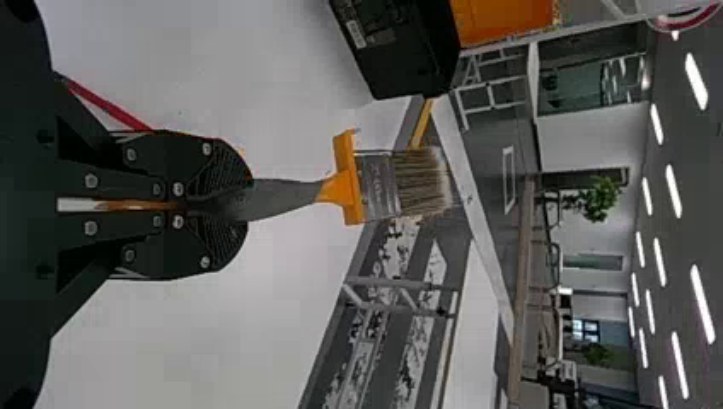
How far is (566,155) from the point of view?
9.051m

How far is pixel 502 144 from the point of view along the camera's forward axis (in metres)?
6.102

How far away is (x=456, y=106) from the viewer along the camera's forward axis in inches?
147.33

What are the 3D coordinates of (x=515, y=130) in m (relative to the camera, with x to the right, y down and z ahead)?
(3.012, -1.473, 7.490)

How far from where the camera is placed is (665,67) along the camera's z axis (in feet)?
22.616

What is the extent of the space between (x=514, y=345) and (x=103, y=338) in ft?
22.105

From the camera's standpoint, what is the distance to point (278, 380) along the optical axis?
0.480 meters

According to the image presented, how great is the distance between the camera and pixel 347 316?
1960 millimetres

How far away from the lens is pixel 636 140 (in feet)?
27.083

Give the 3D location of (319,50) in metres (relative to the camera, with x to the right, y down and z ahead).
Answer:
(-0.075, -0.243, 0.587)

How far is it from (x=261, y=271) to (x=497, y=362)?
5.638m

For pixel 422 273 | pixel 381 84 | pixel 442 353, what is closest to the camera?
pixel 381 84

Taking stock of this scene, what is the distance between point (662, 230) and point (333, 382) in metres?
8.518

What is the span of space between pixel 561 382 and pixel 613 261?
4.421 m

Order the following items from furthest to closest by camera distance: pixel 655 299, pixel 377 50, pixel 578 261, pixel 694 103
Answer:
pixel 578 261 > pixel 655 299 > pixel 694 103 > pixel 377 50

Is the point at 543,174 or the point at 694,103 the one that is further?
the point at 543,174

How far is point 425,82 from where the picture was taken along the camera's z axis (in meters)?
0.656

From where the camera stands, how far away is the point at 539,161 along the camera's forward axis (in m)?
9.485

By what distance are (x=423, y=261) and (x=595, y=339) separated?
10944mm

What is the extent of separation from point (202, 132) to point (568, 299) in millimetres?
13257

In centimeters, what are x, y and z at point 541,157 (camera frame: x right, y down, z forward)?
(440.3, -114.5, 933.2)

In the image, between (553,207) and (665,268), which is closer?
(665,268)

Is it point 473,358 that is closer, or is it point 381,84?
point 381,84
